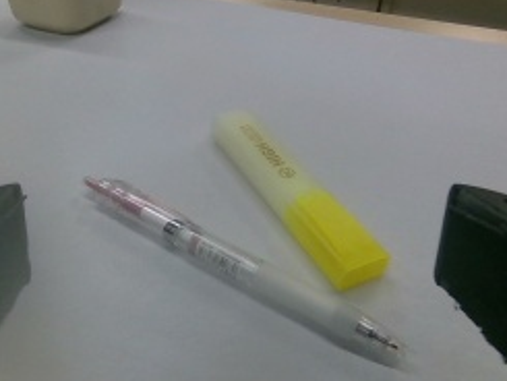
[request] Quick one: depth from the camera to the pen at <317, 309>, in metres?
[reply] I'd estimate 0.157 m.
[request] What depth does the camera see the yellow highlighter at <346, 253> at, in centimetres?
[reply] Close to 16.8 cm.
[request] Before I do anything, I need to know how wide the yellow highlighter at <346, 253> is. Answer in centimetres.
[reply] Around 2.1 cm across.
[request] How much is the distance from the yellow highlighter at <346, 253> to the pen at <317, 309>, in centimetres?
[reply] They're about 2.5 cm apart.
